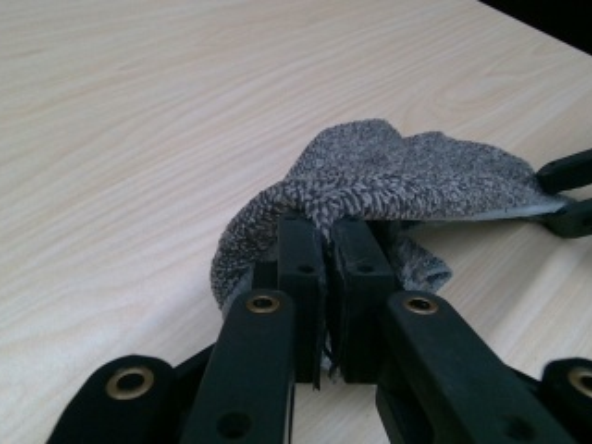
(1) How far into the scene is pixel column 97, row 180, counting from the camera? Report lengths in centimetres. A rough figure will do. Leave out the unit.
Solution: 24
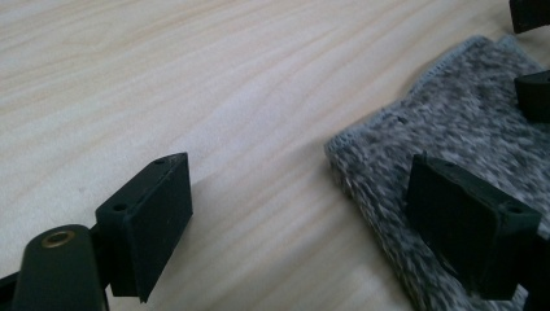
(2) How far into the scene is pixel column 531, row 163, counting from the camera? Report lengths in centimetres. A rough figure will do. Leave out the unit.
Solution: 11
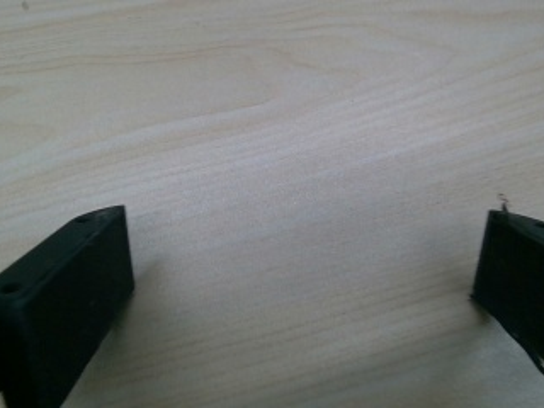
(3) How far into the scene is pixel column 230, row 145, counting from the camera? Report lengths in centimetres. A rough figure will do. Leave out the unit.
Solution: 12
